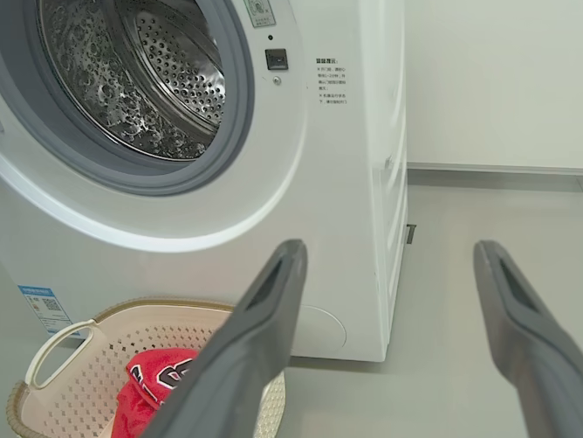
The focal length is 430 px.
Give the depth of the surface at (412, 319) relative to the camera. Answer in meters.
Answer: 0.713m
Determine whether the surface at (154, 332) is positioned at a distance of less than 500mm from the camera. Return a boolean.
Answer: false
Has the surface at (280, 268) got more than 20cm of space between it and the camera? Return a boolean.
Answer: false
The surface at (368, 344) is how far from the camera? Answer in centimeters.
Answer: 59.2cm
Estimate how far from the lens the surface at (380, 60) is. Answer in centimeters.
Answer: 49.2cm
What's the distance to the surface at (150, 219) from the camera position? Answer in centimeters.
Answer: 59.2cm
